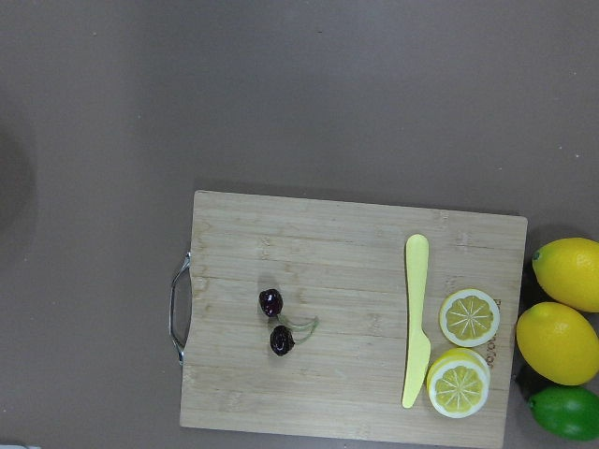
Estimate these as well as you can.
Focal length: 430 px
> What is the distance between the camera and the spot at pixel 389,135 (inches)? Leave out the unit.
17.2
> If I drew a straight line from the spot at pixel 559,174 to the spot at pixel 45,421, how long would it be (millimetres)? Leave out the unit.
589
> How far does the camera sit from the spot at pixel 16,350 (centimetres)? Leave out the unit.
44.7
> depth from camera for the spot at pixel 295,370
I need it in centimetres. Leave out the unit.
44.0
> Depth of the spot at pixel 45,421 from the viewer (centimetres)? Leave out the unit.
45.1
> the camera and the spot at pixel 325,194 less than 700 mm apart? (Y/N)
Y
